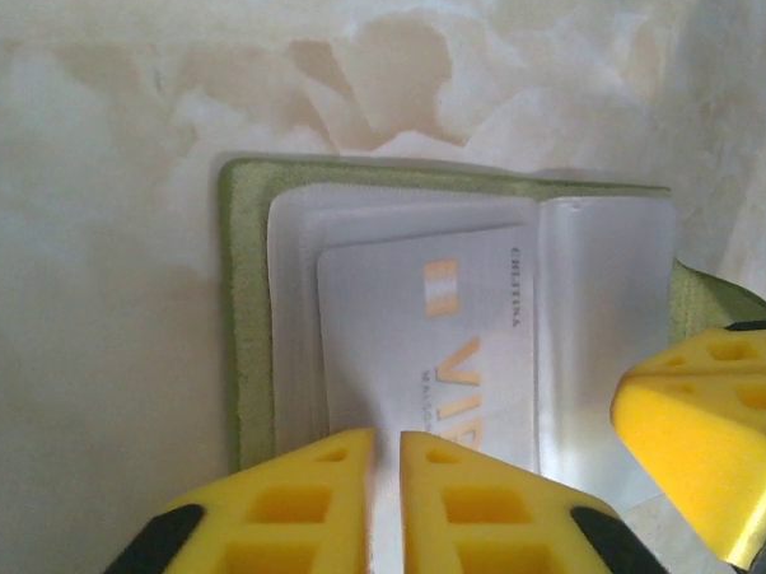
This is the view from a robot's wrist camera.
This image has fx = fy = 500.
Relative to the gripper, the thin olive-tan bifold card holder located at <244, 345> is on the left.
Measured along the camera's axes, the move that sends the thin olive-tan bifold card holder located at <244, 345> to where the pale grey-white credit card located at <416, 332> is comes to 3.2 cm right, 0.0 cm up and 1.7 cm forward.
